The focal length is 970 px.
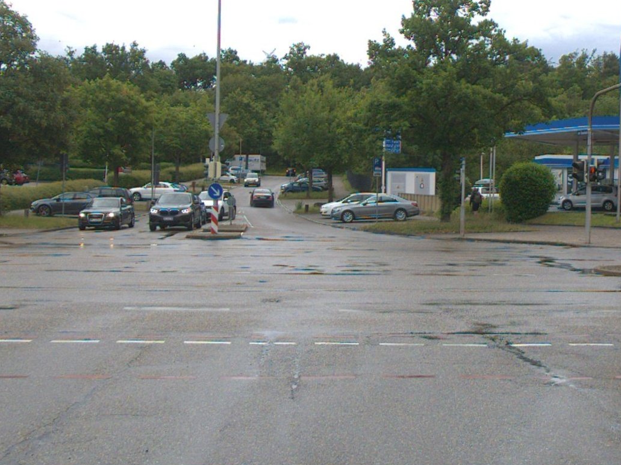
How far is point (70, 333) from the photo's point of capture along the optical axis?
37.6ft

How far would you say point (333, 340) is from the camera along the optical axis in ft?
35.5

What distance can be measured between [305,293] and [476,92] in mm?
26497

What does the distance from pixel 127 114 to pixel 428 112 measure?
28607 mm

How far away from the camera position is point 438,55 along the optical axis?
44.5 metres

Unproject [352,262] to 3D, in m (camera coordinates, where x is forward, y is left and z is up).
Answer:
(23.46, -1.01, -0.69)

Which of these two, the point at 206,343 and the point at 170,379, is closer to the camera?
the point at 170,379

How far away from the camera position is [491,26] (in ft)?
143

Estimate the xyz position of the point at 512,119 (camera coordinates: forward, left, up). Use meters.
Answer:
(45.15, -9.49, 5.09)

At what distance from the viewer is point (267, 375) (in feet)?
28.1

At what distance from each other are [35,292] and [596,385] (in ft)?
33.0

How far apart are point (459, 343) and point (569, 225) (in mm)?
35466

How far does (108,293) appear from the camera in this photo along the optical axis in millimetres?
15533

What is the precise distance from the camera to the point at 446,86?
40.2m

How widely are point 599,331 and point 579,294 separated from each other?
4.50 metres

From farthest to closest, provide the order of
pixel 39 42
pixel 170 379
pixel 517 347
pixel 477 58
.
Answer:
pixel 39 42, pixel 477 58, pixel 517 347, pixel 170 379

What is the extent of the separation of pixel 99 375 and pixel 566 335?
18.2ft

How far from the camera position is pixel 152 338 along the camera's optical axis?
35.9 ft

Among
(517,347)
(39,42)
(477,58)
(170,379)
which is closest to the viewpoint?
(170,379)

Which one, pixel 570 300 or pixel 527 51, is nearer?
pixel 570 300

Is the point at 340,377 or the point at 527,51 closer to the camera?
the point at 340,377

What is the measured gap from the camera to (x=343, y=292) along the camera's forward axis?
16020 mm

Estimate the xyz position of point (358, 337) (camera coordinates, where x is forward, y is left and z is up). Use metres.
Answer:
(11.04, -0.55, -1.13)
